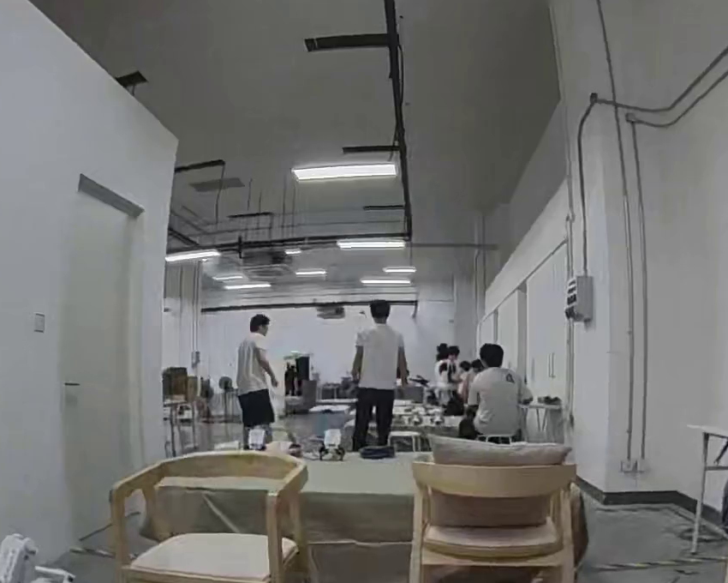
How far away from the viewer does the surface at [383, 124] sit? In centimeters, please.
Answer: 785.7
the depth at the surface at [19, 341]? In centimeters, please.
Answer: 224.9
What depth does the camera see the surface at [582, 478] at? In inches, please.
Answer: 145.4
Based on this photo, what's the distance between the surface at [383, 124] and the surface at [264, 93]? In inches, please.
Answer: 77.9
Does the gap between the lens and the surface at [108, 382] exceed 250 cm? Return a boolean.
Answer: True
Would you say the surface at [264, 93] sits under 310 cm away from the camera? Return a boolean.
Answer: False
